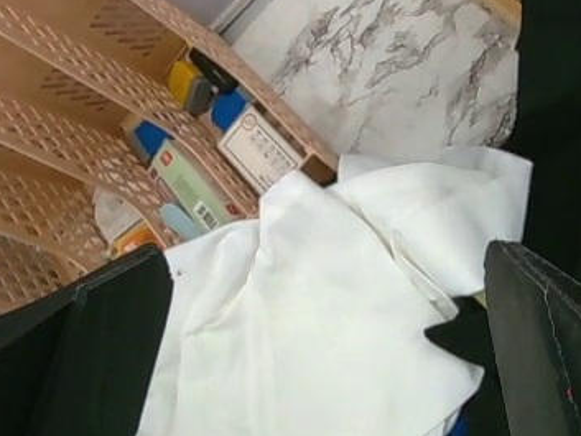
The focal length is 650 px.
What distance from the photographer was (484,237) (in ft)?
1.34

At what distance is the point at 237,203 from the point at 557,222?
0.29 meters

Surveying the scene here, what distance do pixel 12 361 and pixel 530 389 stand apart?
81 millimetres

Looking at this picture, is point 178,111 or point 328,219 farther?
point 178,111

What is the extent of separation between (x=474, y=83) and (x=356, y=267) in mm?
258

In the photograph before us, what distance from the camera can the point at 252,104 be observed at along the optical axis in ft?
2.17

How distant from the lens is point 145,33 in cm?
68.9

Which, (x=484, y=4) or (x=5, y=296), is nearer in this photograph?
(x=484, y=4)

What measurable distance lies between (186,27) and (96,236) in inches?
10.02

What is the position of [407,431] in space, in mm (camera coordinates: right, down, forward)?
(74, 135, 411)

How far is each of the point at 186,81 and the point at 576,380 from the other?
0.67 m

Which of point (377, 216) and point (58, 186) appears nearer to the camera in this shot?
point (377, 216)

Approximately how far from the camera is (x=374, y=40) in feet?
2.12

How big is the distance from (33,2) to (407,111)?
356 millimetres

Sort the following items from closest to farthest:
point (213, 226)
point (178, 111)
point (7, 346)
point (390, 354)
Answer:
1. point (7, 346)
2. point (390, 354)
3. point (213, 226)
4. point (178, 111)

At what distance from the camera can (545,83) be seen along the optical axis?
0.44m

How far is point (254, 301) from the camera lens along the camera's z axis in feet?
1.50

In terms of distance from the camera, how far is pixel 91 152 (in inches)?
26.32

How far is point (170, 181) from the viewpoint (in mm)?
646

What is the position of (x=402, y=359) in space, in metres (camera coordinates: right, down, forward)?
(0.072, 0.090, 0.414)

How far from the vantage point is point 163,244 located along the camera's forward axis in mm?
624

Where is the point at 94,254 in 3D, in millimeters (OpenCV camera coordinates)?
(-202, 37, 698)

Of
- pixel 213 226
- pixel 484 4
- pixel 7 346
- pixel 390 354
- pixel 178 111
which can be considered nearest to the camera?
pixel 7 346
